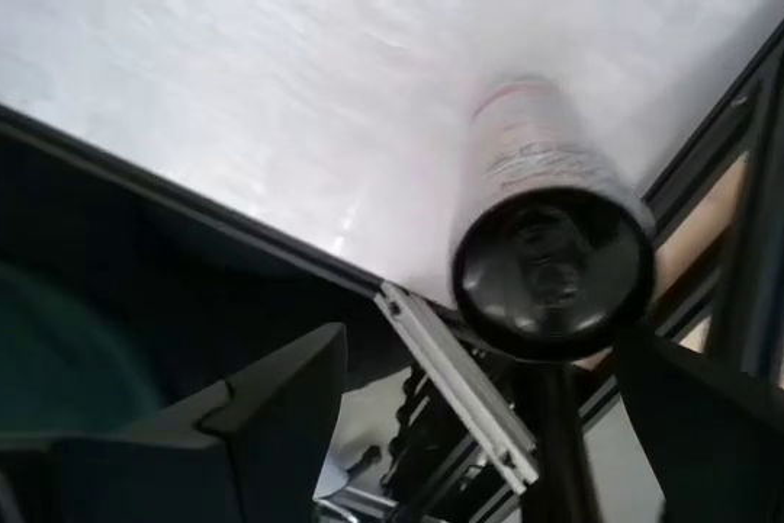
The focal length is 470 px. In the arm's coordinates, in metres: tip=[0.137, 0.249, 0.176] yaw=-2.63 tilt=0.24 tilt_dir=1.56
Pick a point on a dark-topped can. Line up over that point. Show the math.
Dark-topped can: pixel (552, 269)
Going straight down, the gripper lands at: (492, 298)
Error right in the image ≈ 0.015 m
Error up in the image ≈ 0.008 m
Image right, in the arm's axes = (cos(yaw), sin(yaw)) = (cos(-2.63), sin(-2.63)) = (-0.872, -0.490)
Image up, in the arm's axes = (-sin(yaw), cos(yaw)) = (0.490, -0.872)
Move = error right × image right + error up × image up = 0.015 × (-0.872, -0.490) + 0.008 × (0.490, -0.872) = (-0.009, -0.014) m
New position = tip + move = (0.137, 0.249) + (-0.009, -0.014) = (0.128, 0.235) m
Length of the move = √((-0.009)² + (-0.014)²) = 0.017 m
Lined up to begin with (within 0.02 m)? 0.017 < 0.02, so yes
